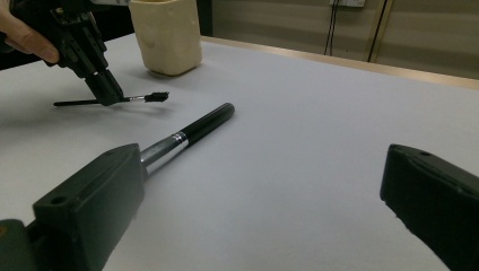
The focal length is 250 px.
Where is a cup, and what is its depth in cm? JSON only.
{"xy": [164, 18], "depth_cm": 33.9}
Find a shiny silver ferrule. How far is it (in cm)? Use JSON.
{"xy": [166, 148], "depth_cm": 22.8}
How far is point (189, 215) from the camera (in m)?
0.187
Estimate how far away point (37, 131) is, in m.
0.284
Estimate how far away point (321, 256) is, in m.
0.158
